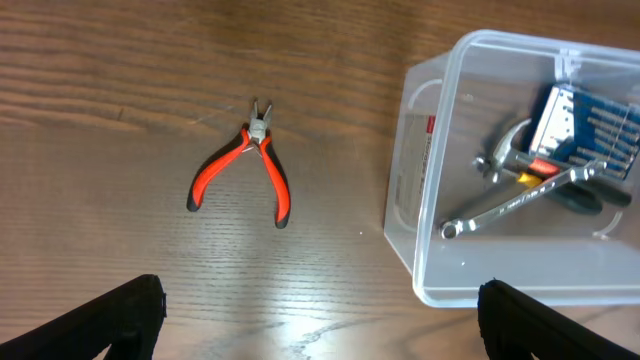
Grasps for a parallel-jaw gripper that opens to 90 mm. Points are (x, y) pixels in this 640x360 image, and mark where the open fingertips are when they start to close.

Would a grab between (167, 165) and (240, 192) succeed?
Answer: Yes

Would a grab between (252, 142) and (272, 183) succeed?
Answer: No

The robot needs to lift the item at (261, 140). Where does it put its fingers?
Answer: [[212, 133], [234, 188]]

